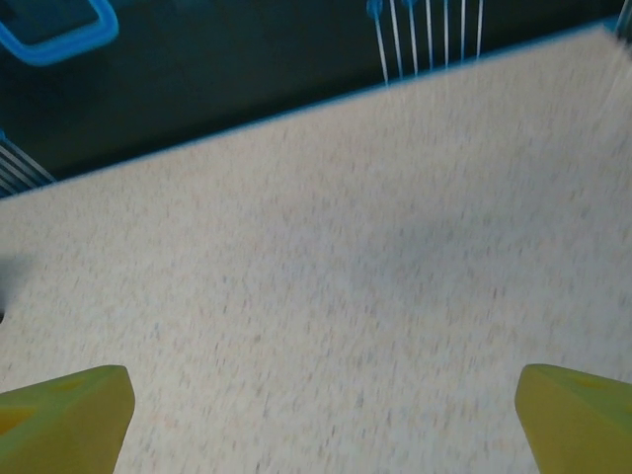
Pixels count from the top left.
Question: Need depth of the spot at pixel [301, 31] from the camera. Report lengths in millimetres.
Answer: 430 mm.

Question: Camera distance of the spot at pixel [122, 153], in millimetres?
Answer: 548 mm.

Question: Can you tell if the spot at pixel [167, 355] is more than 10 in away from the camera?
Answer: Yes.

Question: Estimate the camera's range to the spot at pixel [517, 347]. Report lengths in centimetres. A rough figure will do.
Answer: 27 cm.

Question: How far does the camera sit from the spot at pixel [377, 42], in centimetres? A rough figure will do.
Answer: 44 cm.

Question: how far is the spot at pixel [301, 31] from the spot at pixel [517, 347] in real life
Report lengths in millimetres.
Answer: 383 mm.

